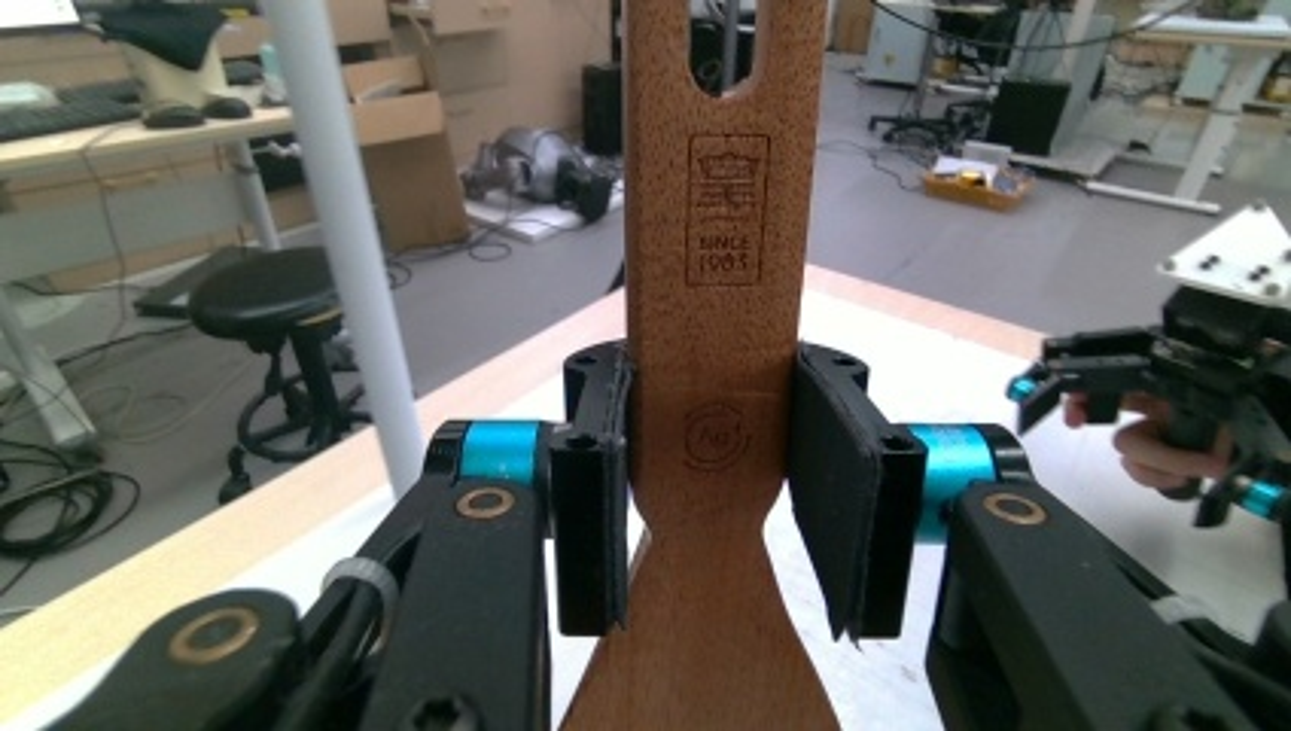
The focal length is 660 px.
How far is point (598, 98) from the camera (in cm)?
309.5
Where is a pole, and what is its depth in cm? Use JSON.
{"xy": [351, 229], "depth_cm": 24.1}
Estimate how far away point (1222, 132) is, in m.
2.673
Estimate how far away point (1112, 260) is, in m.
2.324
